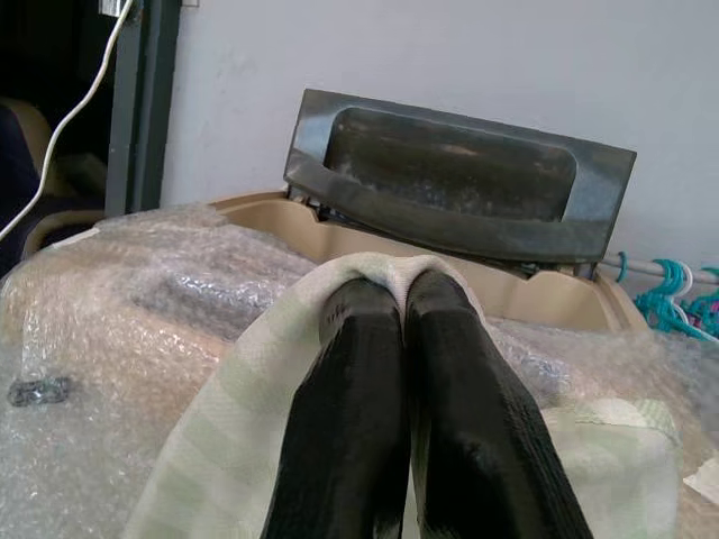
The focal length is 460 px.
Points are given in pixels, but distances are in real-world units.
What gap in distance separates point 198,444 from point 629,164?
1.844 feet

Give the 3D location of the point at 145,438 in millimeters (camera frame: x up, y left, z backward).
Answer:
(-106, 130, -275)

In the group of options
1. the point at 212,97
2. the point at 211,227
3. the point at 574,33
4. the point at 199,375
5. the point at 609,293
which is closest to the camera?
the point at 199,375

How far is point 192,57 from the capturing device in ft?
2.52

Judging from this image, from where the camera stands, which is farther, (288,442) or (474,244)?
(474,244)

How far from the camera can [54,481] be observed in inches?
10.96

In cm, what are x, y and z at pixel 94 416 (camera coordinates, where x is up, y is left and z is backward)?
(-9.5, 16.4, -28.2)

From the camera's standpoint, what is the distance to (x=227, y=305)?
0.30 metres

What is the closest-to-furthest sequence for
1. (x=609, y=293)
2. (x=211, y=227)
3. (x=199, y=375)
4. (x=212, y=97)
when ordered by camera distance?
(x=199, y=375), (x=211, y=227), (x=609, y=293), (x=212, y=97)

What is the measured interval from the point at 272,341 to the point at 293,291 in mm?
12

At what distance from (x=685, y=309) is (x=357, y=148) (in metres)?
0.46

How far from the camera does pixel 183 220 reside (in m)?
0.37

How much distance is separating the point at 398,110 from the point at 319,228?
180mm

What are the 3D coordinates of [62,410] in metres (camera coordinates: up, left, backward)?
(-0.092, 0.185, -0.283)

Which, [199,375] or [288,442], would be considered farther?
[199,375]

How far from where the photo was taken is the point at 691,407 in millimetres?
271

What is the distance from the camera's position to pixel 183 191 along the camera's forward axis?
2.763 ft

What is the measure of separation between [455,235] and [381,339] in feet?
1.66

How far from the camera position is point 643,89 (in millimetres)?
600

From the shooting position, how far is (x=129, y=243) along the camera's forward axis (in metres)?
0.34

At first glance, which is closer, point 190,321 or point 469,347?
point 469,347

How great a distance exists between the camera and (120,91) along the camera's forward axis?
2.485 ft

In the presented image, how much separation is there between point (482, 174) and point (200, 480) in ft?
1.68
